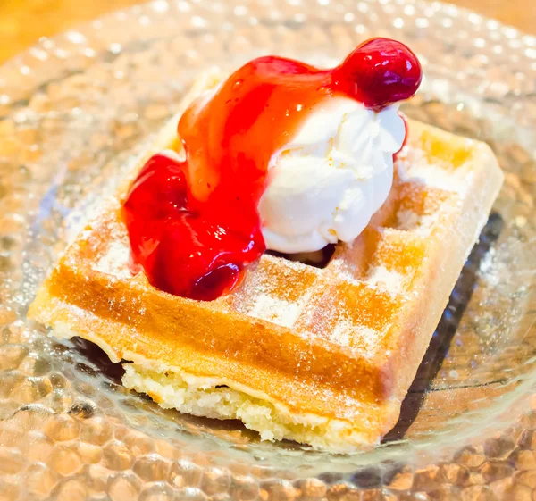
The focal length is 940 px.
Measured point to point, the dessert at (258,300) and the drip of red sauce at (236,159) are 37 mm apart.
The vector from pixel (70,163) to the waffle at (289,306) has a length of 108 mm.
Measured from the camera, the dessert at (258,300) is 244 mm away.
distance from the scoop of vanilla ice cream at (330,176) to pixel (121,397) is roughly 79 mm
